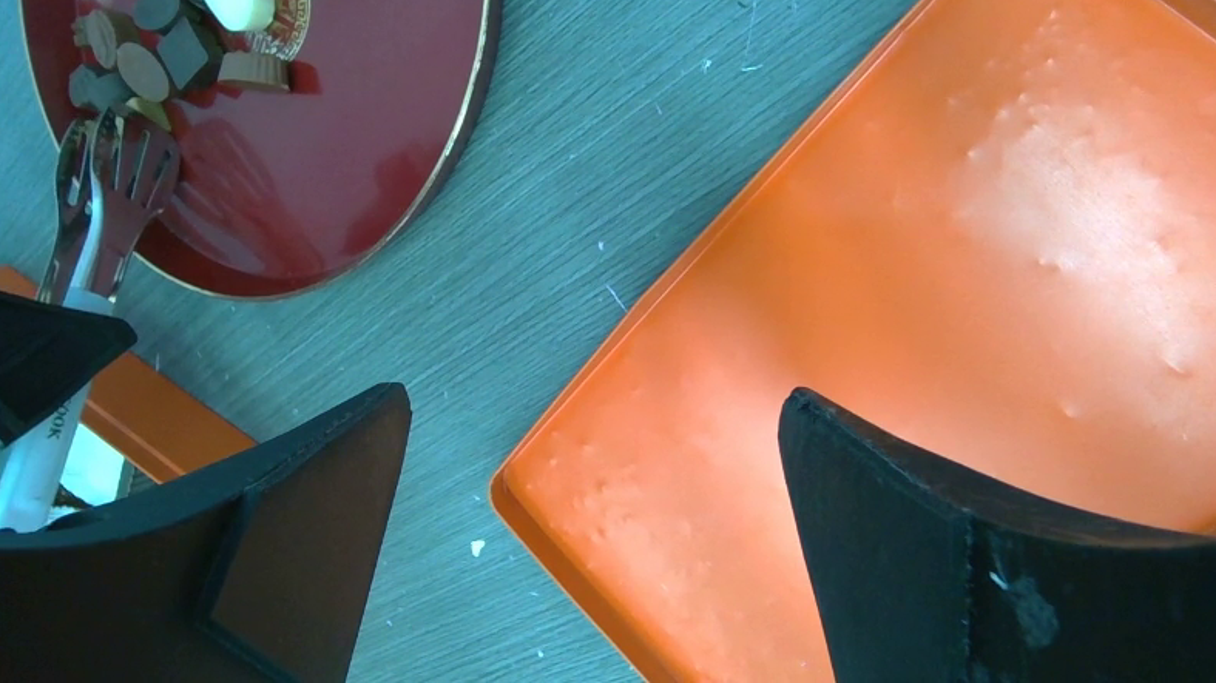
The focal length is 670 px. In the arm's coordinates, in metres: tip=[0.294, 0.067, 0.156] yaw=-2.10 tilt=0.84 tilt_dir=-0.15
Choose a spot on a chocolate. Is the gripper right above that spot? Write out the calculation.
Chocolate: at (252, 70)
Spot straight below the gripper: (723, 328)
Offset right in the image: about -0.223 m
Offset up in the image: about 0.121 m
Image right, in the arm's axes = (cos(yaw), sin(yaw)) = (cos(-2.10), sin(-2.10)) = (-0.505, -0.863)
Image up, in the arm's axes = (-sin(yaw), cos(yaw)) = (0.863, -0.505)
Move = offset right * image right + offset up * image up = -0.223 * (-0.505, -0.863) + 0.121 * (0.863, -0.505) = (0.217, 0.131) m
New position = tip + move = (0.294, 0.067) + (0.217, 0.131) = (0.511, 0.198) m
Length of the move = sqrt(0.217^2 + 0.131^2) = 0.253 m
Lined up (within 0.02 m)? 0.253 >= 0.02, so no
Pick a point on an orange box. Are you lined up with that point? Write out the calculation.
Orange box: at (979, 262)
Spot straight below the gripper: (723, 328)
Offset right in the image: about 0.094 m
Offset up in the image: about 0.029 m
Image right, in the arm's axes = (cos(yaw), sin(yaw)) = (cos(-2.10), sin(-2.10)) = (-0.505, -0.863)
Image up, in the arm's axes = (-sin(yaw), cos(yaw)) = (0.863, -0.505)
Move = offset right * image right + offset up * image up = 0.094 * (-0.505, -0.863) + 0.029 * (0.863, -0.505) = (-0.022, -0.096) m
New position = tip + move = (0.294, 0.067) + (-0.022, -0.096) = (0.272, -0.029) m
Length of the move = sqrt((-0.022)^2 + (-0.096)^2) = 0.098 m
Lined up (within 0.02 m)? 0.098 >= 0.02, so no
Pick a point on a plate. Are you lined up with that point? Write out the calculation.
Plate: at (317, 165)
Spot straight below the gripper: (723, 328)
Offset right in the image: about -0.209 m
Offset up in the image: about 0.077 m
Image right, in the arm's axes = (cos(yaw), sin(yaw)) = (cos(-2.10), sin(-2.10)) = (-0.505, -0.863)
Image up, in the arm's axes = (-sin(yaw), cos(yaw)) = (0.863, -0.505)
Move = offset right * image right + offset up * image up = -0.209 * (-0.505, -0.863) + 0.077 * (0.863, -0.505) = (0.172, 0.141) m
New position = tip + move = (0.294, 0.067) + (0.172, 0.141) = (0.466, 0.208) m
Length of the move = sqrt(0.172^2 + 0.141^2) = 0.222 m
Lined up (within 0.02 m)? 0.222 >= 0.02, so no
